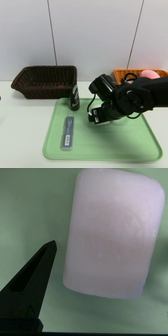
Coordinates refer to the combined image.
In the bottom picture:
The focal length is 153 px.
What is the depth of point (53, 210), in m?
0.13
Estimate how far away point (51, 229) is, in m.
0.13
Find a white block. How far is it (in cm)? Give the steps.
Location: (113, 233)
Opposite edges: (69, 226), (155, 241)
Span in pixels = √((155 - 69)² + (241 - 226)²) = 87 px
Actual span ≈ 6.2 cm
Distance = focal length × actual span / span in pixels = 153 × 6.2 / 87 = 10.9 cm
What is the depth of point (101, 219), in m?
0.10
